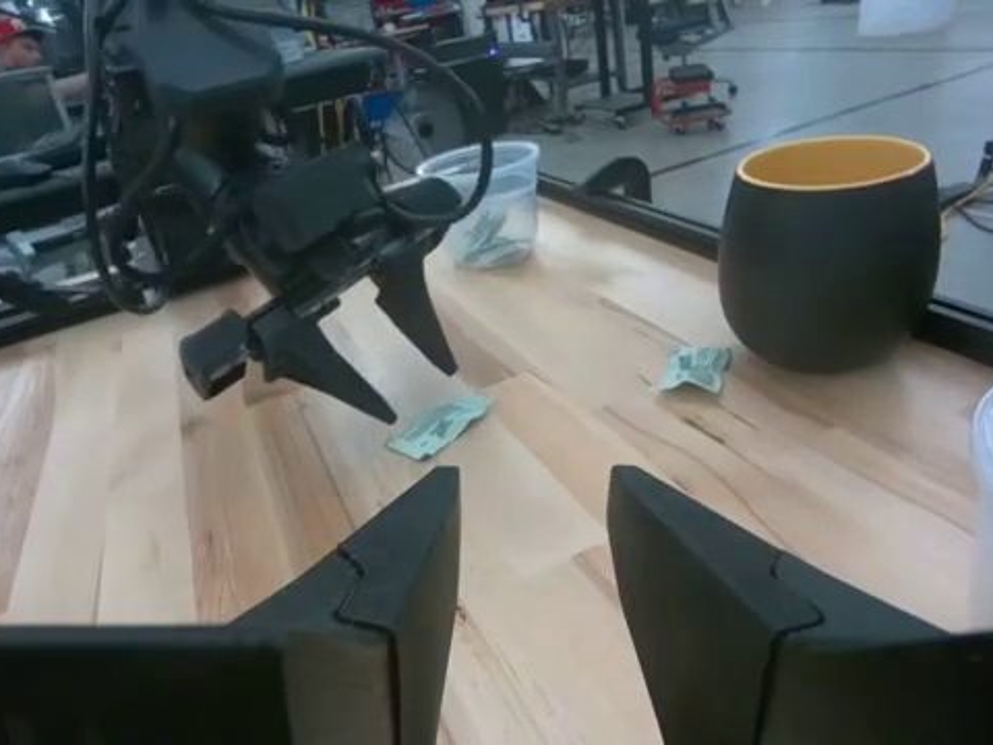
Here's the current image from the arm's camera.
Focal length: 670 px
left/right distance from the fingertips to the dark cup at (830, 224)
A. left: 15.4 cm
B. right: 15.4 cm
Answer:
B.
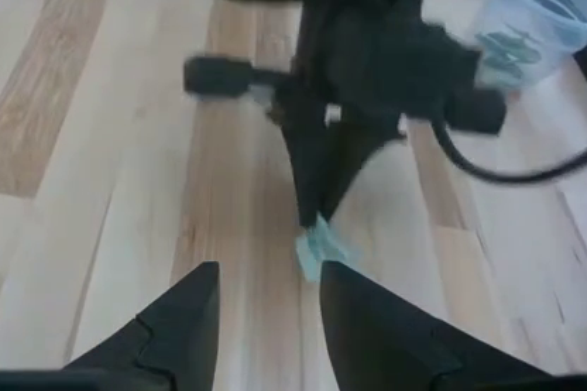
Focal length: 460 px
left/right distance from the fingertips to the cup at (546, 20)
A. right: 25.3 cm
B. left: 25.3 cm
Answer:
A.
